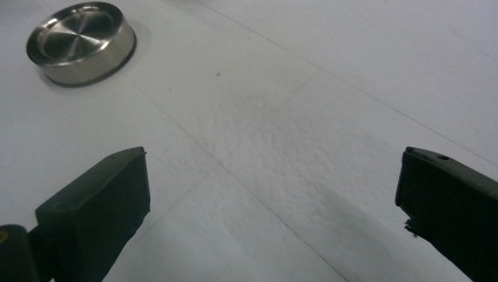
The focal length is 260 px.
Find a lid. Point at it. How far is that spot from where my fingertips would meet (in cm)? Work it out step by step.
Where the fingertips would meet: at (268, 155), depth ≈ 11.2 cm
Lid: at (81, 40), depth ≈ 18.2 cm
Forward = object depth − fingertip depth = 18.2 − 11.2 = 7.0 cm
Right of the fingertips ≈ -12.9 cm
Down from the fingertips ≈ -7.9 cm
Total distance = √(forward² + right² + down²) = √(7.0² + (-12.9)² + (-7.9)²) = 16.7 cm
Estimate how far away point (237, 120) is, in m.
0.158
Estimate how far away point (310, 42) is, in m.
0.186
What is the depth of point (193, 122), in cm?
16.0
